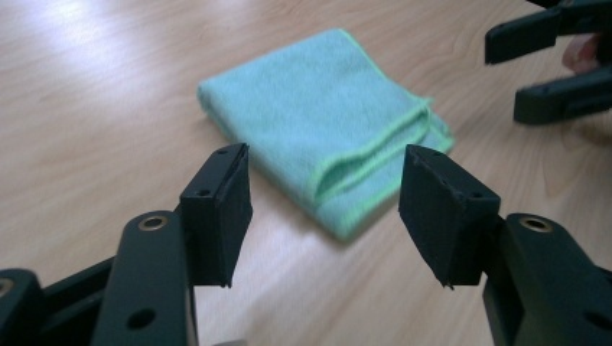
Prompt: Based on this photo, what's the distance between pixel 432,209 and the cloth near 328,123? A rough figure will do. Tell me briefly.
Response: Pixel 432,209 and the cloth near 328,123 sit about 12 cm from each other.

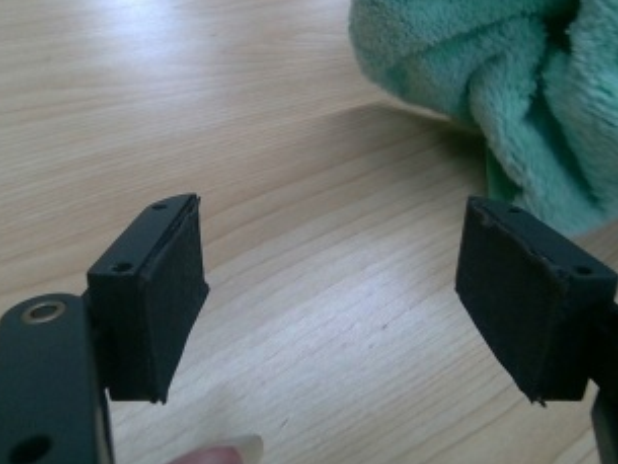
Prompt: Based on this photo, what's the distance between pixel 309,260 and the cloth near 544,82? A rough figure will do. Tell me briefly.
Response: Pixel 309,260 and the cloth near 544,82 sit about 11 cm from each other.

